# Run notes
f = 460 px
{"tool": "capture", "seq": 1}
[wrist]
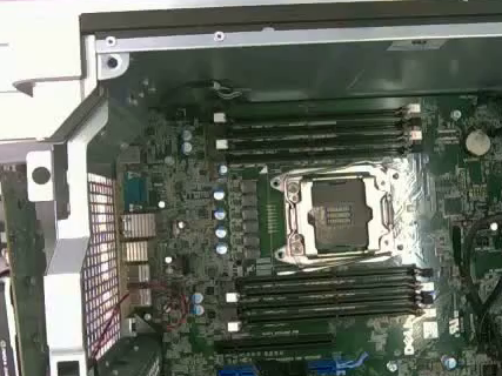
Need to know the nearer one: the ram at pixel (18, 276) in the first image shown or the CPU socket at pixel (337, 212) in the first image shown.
the ram

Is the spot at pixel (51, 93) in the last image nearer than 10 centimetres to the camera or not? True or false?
false

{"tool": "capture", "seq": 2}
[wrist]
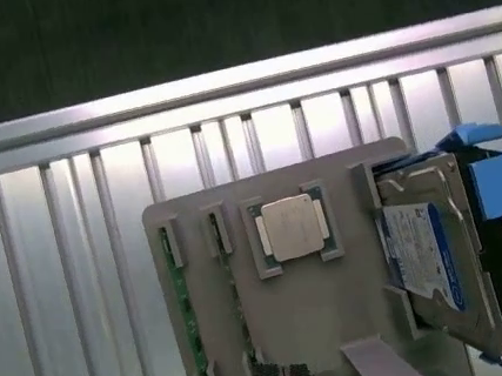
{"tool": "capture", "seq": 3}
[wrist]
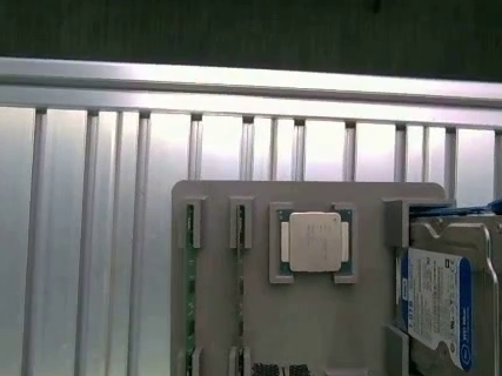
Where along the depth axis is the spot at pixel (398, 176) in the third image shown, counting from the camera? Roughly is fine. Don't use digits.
thirty-six centimetres

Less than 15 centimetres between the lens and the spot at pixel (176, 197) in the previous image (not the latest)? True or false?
false

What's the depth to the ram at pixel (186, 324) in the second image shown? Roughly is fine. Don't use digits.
thirty-one centimetres

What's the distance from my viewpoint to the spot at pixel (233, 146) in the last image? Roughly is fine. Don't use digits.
thirty-six centimetres

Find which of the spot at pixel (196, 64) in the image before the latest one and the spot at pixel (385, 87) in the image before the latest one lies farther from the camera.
the spot at pixel (196, 64) in the image before the latest one

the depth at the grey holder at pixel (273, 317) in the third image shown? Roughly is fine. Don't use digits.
thirty-four centimetres

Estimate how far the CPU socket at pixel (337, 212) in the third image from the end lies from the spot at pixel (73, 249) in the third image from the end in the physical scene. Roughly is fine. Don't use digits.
twenty-one centimetres

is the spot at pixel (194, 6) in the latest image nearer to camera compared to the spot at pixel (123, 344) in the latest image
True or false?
false

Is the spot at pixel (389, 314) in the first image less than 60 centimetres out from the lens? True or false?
true

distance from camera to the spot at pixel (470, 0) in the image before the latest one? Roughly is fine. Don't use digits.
one hundred twenty-six centimetres

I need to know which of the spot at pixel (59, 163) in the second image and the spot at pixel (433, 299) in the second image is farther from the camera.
the spot at pixel (59, 163) in the second image

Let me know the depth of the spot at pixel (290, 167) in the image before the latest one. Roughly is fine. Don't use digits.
thirty-five centimetres

